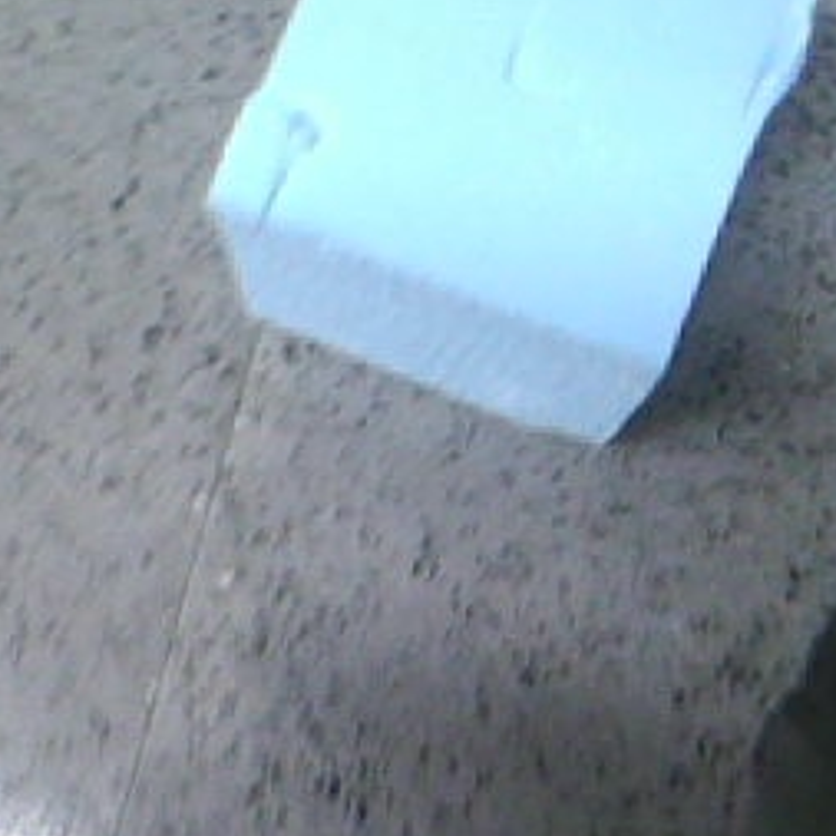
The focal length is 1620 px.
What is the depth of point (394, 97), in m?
0.202
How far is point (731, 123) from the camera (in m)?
0.198
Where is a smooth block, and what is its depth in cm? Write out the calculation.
Location: (546, 38)
Endpoints: (298, 9), (730, 202)
Span in pixels = √((730 − 298)² + (202 − 9)²) = 473 px
True span ≈ 5.8 cm
Distance = focal length × true span ÷ span in pixels = 1620 × 5.8 ÷ 473 = 19.9 cm
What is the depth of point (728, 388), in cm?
25.0
